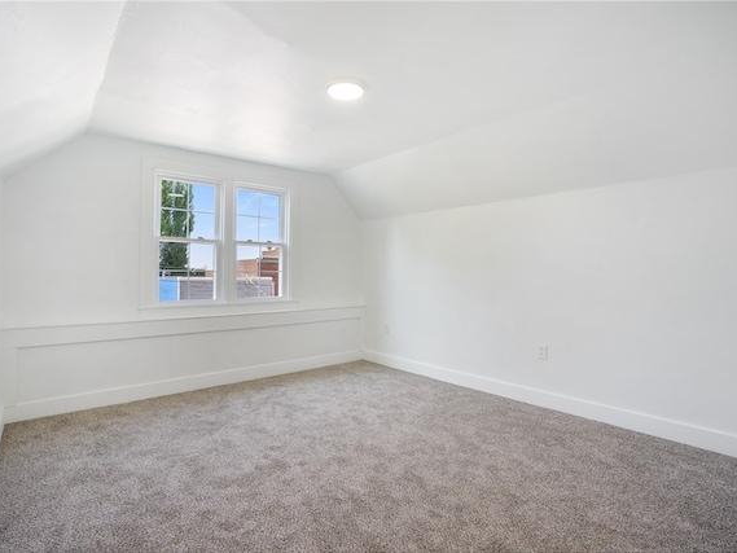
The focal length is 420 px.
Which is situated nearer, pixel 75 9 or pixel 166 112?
pixel 75 9

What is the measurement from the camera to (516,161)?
3427mm

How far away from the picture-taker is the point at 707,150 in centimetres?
262

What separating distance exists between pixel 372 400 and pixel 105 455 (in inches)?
78.1

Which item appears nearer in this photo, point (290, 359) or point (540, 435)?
point (540, 435)

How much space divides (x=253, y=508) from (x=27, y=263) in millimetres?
2725

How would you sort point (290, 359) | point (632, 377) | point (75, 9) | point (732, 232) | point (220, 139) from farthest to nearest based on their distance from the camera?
1. point (290, 359)
2. point (220, 139)
3. point (632, 377)
4. point (732, 232)
5. point (75, 9)

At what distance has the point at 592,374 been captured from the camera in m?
3.35

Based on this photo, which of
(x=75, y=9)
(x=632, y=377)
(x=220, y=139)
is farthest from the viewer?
(x=220, y=139)

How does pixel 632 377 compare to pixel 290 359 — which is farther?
pixel 290 359

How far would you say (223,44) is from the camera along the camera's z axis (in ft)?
7.05

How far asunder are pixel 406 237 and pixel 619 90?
9.17 feet

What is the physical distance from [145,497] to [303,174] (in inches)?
143

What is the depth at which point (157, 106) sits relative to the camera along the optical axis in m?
3.03

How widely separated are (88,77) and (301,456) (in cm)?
249

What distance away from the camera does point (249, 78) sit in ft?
8.28

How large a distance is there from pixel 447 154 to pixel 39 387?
381 cm

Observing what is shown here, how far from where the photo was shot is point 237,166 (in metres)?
4.47

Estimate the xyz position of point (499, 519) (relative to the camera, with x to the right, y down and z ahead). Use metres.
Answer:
(0.62, 1.15, 1.98)

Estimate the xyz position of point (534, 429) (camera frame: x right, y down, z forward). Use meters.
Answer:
(1.23, 1.14, 3.10)

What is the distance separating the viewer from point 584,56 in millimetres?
2129

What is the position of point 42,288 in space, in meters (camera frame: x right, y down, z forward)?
(-2.56, 0.09, 3.45)

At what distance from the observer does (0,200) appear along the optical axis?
3139 mm
